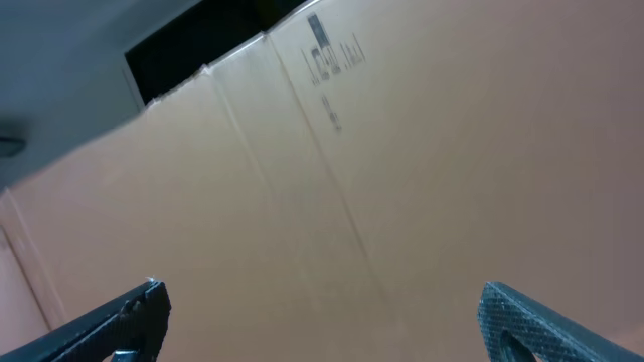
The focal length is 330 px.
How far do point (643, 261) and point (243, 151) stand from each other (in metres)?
0.73

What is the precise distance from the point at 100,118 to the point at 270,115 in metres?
2.49

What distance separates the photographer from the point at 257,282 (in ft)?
2.34

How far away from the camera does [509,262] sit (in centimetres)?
58.6

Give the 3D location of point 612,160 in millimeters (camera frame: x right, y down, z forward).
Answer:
(480, -32, 529)

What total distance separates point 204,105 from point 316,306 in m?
0.48

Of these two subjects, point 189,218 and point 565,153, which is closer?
point 565,153

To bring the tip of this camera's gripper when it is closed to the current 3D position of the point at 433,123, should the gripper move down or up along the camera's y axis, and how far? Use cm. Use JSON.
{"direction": "up", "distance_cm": 13.6}

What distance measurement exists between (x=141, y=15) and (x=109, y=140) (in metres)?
2.04

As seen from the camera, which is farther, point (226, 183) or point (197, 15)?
point (197, 15)

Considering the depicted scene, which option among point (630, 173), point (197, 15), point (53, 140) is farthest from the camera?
point (53, 140)

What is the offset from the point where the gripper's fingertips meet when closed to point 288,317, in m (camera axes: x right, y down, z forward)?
(-0.067, 0.264, 0.612)

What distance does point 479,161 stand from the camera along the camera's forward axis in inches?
22.68

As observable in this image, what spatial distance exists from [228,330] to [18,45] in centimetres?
310.2

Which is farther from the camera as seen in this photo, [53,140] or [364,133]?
[53,140]

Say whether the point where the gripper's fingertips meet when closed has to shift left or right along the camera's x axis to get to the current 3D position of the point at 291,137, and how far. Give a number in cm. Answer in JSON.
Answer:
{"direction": "left", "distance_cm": 5.4}

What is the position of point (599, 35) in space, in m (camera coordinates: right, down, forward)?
(0.444, -0.228, 0.513)

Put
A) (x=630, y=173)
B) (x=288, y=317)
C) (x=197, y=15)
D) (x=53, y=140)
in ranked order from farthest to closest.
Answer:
(x=53, y=140) → (x=197, y=15) → (x=288, y=317) → (x=630, y=173)

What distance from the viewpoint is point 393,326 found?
654 millimetres

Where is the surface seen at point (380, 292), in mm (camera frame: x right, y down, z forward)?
(124, 225, 653)

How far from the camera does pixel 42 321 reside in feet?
2.73

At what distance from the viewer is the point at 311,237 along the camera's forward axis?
67.2cm

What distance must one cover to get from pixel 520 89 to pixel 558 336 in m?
0.59

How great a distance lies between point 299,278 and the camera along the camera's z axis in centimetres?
69.0

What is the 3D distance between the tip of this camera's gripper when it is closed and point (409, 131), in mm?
541

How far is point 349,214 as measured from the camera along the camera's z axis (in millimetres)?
644

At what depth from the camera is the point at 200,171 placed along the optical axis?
0.69 meters
